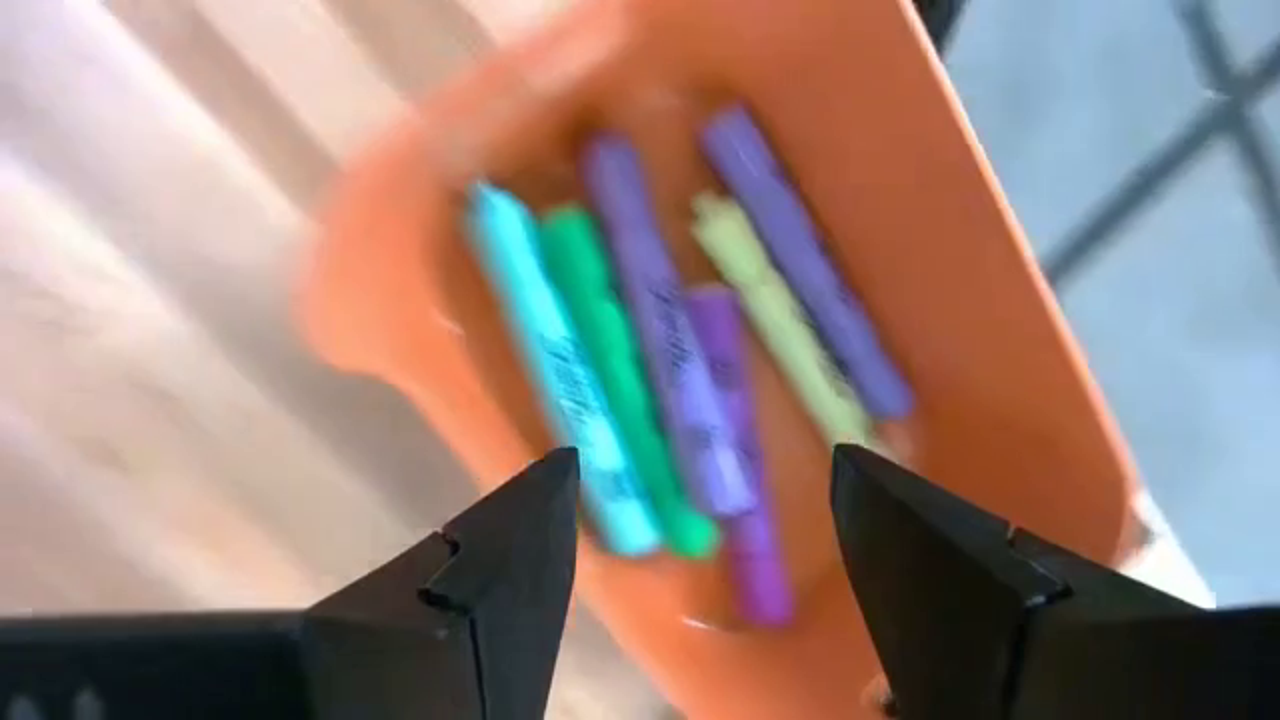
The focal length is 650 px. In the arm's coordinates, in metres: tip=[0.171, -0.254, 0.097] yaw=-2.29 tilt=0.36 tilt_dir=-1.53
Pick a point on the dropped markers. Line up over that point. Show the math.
Dropped markers: at (689, 381)
Going straight down, the gripper lands at: (608, 389)
Gap right in the picture ≈ 0.025 m
Gap up in the picture ≈ 0.002 m
Picture right, in the arm's axes = (cos(yaw), sin(yaw)) = (cos(-2.29), sin(-2.29)) = (-0.659, -0.752)
Picture up, in the arm's axes = (-sin(yaw), cos(yaw)) = (0.752, -0.659)
Move = gap right × picture right + gap up × picture up = 0.025 × (-0.659, -0.752) + 0.002 × (0.752, -0.659) = (-0.015, -0.020) m
Goal = tip + move = (0.171, -0.254) + (-0.015, -0.020) = (0.156, -0.274) m
Distance to move = √((-0.015)² + (-0.020)²) = 0.025 m
Lined up to begin with (within 0.02 m)? 0.025 ≥ 0.02, so no
